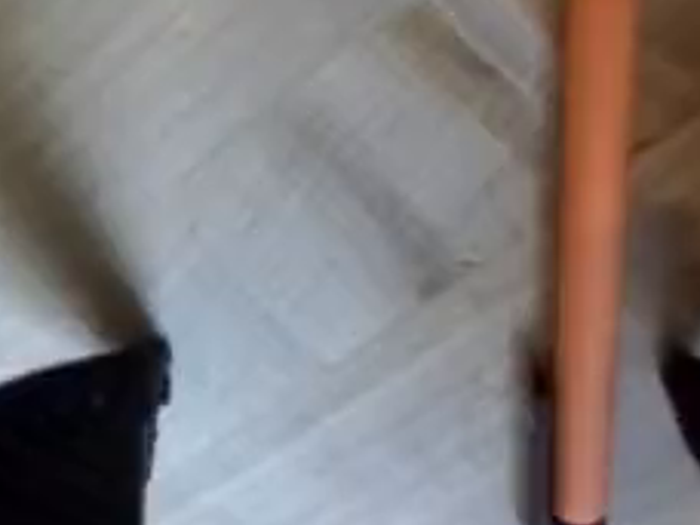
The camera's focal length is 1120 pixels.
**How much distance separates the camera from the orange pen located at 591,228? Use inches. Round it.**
Looks like 8in.

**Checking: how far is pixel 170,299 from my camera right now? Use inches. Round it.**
Estimated at 8in.

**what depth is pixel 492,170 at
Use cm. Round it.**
Its depth is about 19cm.

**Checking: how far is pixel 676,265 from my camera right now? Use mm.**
210mm.

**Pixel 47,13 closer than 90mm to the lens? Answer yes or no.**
no

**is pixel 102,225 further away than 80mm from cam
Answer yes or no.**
yes

